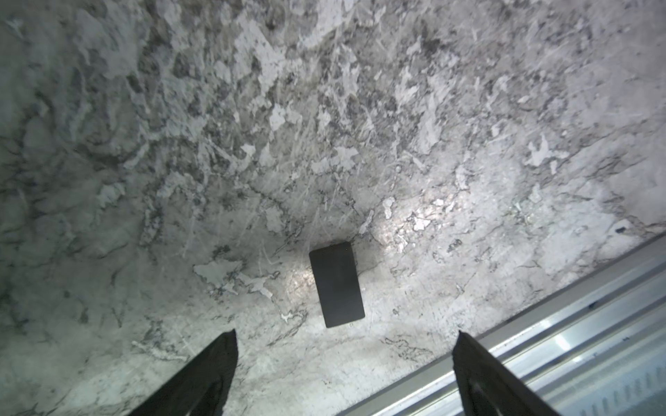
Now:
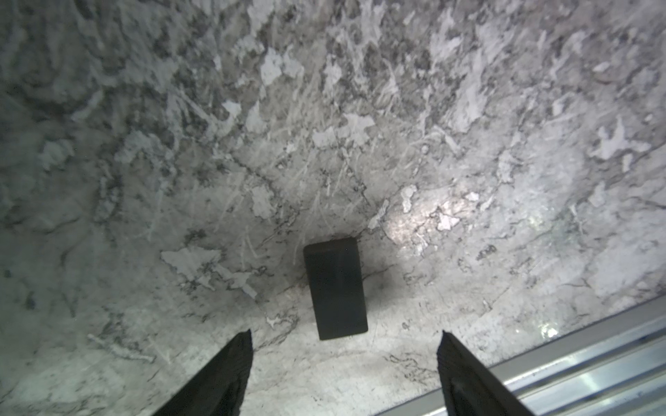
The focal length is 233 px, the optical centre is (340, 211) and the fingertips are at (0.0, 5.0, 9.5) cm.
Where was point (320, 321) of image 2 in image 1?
[325, 313]
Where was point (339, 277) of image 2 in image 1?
[339, 275]
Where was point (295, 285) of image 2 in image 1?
[303, 285]
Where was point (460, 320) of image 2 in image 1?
[440, 303]
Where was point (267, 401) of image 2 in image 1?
[284, 388]
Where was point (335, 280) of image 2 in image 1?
[335, 278]
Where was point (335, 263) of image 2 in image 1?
[334, 264]
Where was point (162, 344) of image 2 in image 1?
[194, 344]
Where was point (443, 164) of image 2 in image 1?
[413, 179]
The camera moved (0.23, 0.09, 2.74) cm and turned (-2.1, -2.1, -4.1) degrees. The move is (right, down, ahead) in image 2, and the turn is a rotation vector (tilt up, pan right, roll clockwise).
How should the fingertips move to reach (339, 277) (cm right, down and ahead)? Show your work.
In image 1: (339, 275)
Lens distortion: small, but non-square pixels can throw off triangulation
Depth ≈ 10.4 cm
Right of the camera ≈ 0.0 cm
Down from the camera ≈ 2.8 cm
Offset = (right, down, depth) - fingertips = (0.0, 2.8, 10.4) - (0.0, 5.0, 9.5) = (0.0, -2.2, 0.9) cm
Between the fingers? no
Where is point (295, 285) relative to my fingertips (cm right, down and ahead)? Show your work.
In image 1: (303, 285)
Lens distortion: small
With the camera's turn undone = (303, 285) rotated by (2.1, 2.1, 4.1) degrees = (307, 273)
Disparity in x = 307 - 295 = 12 px
Pixels from centre = 307 - 340 = -33 px
Depth = (focal length * move right - pixels from centre * move ahead) / disparity = (233 * 0.23 - (-33) * 2.74) / 12 = (53.59 - (-90.42)) / 12 = 144.01 / 12 = 12.0 cm
Right of the camera ≈ -2.3 cm
Down from the camera ≈ 3.6 cm
Offset = (right, down, depth) - fingertips = (-2.3, 3.6, 12.0) - (0.0, 5.0, 9.5) = (-2.3, -1.4, 2.5) cm
Between the fingers? no
